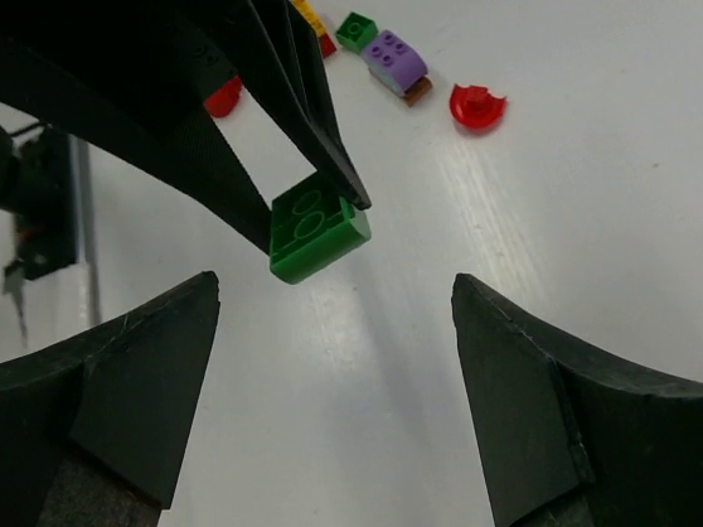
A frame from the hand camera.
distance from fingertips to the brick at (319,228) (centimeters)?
About 2.3 centimetres
